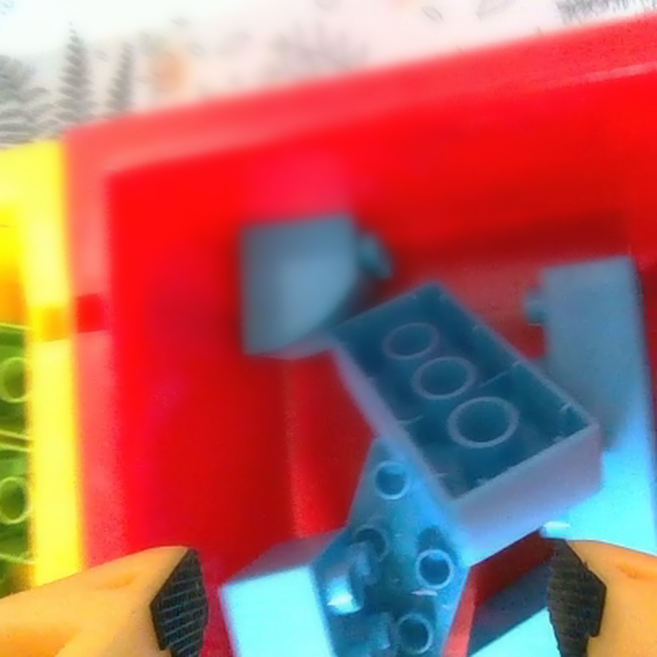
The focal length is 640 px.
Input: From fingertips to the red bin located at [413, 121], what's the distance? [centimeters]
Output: Roughly 7.2 centimetres.
